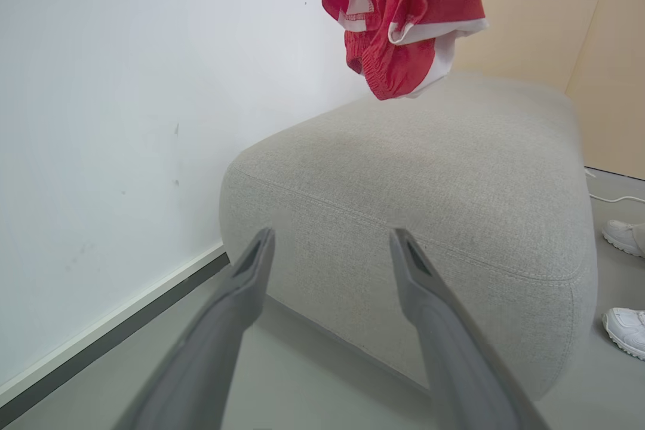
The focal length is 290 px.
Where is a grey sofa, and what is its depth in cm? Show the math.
Position in the image: (425, 180)
Opposite edges: (219, 203), (595, 248)
Size in pixels = √((595 − 219)² + (248 − 203)²) = 379 px
Physical size ≈ 53.0 cm
Distance from the camera = focal length × physical size ÷ size in pixels = 290 × 53.0 ÷ 379 = 40.6 cm
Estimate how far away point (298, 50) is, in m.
0.696
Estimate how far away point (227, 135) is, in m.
0.613
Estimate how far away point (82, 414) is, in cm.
43.8
